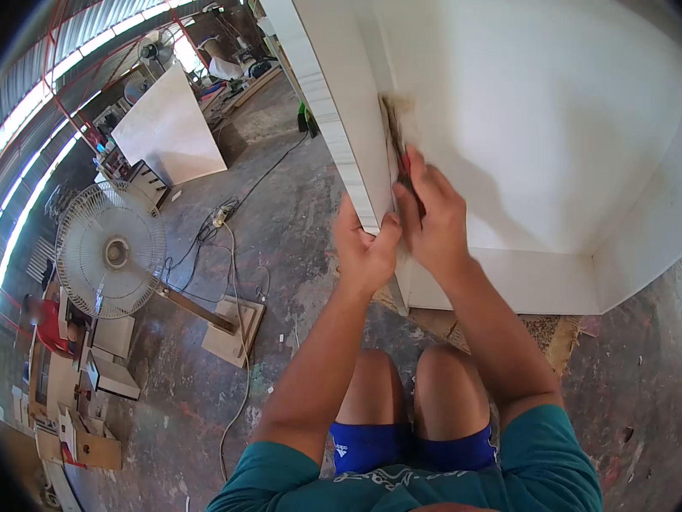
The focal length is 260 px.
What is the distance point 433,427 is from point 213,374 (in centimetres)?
112.0

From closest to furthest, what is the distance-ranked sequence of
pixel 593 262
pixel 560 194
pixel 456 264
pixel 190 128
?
pixel 456 264, pixel 560 194, pixel 593 262, pixel 190 128

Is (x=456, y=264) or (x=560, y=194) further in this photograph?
(x=560, y=194)

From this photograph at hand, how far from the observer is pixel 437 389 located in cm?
47.2

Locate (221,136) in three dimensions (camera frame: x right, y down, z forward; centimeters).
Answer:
(-109.7, -107.9, 203.2)

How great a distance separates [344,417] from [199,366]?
1.072m

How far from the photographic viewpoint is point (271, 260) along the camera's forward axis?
52.89 inches

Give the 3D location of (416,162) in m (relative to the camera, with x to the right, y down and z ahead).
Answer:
(0.081, -0.103, 0.265)

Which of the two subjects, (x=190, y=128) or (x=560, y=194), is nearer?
(x=560, y=194)

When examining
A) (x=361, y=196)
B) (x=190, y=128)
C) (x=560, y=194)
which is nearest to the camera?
(x=361, y=196)

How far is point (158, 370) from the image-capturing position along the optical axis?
1307mm

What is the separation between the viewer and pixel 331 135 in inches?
6.66

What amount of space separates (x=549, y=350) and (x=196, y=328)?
1.642 metres

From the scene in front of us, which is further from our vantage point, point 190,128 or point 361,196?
point 190,128

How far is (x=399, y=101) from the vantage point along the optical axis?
23.2 cm

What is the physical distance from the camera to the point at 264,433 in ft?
1.010

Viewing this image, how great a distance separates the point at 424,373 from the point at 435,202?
1.306ft

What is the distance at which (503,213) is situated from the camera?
1.307ft

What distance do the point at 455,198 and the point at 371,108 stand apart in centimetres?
13.5

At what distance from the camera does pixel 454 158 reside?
0.343 m

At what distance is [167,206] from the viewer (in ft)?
7.634

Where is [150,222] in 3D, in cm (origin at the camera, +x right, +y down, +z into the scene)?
(-61.4, -10.9, 67.7)

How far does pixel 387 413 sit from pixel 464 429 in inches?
6.76
